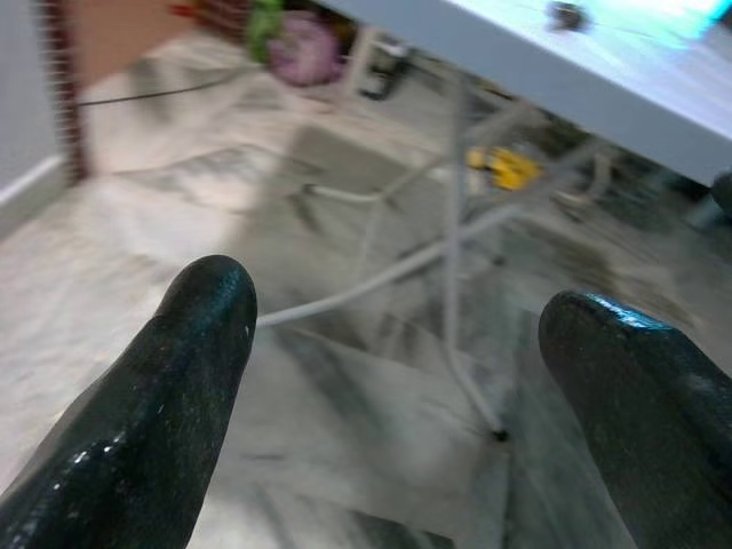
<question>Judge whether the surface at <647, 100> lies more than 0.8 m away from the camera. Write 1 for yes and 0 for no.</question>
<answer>0</answer>
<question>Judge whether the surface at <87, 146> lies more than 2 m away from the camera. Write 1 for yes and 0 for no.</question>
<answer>0</answer>
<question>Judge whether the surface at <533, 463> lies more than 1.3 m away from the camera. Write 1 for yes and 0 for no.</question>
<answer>0</answer>
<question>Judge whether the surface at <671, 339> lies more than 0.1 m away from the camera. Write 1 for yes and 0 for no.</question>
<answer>0</answer>
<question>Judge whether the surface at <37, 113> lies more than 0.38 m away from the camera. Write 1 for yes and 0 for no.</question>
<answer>1</answer>
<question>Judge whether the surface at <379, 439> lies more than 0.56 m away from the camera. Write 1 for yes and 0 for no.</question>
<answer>1</answer>
